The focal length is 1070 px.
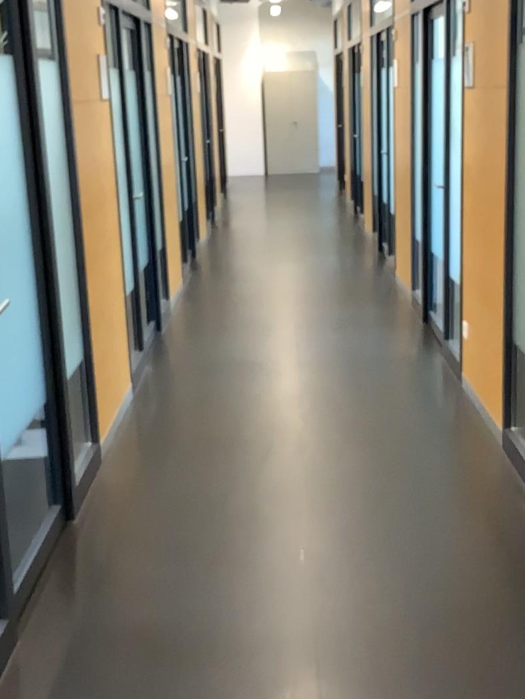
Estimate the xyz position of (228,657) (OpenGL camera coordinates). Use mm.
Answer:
(-96, -890, -3102)

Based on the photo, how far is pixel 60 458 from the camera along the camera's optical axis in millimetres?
4353

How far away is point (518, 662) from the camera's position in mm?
3006

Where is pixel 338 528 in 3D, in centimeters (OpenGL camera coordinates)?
(28, -66, -394)

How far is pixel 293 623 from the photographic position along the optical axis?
328 cm

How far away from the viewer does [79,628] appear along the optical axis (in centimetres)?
330

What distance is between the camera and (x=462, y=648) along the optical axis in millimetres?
3093

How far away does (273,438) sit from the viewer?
493cm

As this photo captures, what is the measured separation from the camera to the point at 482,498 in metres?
4.20

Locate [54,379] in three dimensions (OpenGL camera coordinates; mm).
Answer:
(-858, -123, -4442)

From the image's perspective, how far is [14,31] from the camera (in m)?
3.66

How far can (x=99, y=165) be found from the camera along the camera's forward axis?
4699mm
